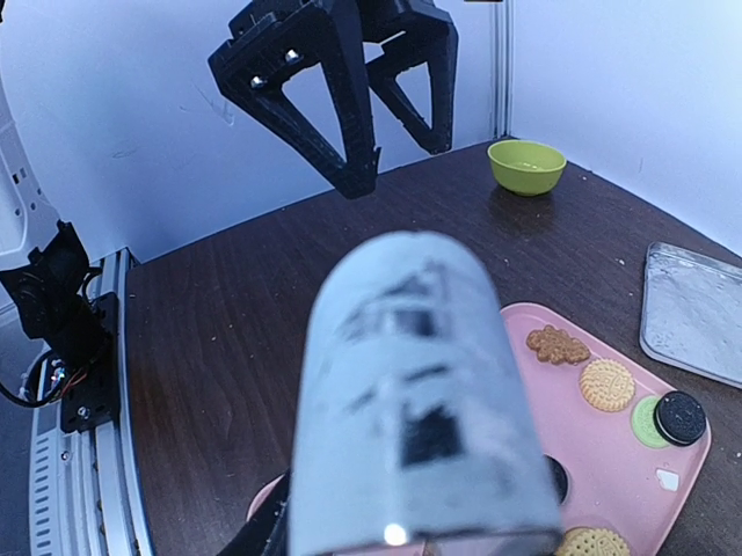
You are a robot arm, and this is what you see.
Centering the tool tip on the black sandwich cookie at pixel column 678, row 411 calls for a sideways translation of 22.6 centimetres to the right.
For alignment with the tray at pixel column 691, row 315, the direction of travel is right.
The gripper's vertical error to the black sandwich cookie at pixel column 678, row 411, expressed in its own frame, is 9.7 centimetres down.
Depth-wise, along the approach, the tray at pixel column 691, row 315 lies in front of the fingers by 21.0 centimetres.
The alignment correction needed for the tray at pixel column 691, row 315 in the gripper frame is 32.2 centimetres to the right and 7.7 centimetres down.
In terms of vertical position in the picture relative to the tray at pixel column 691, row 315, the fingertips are further down.
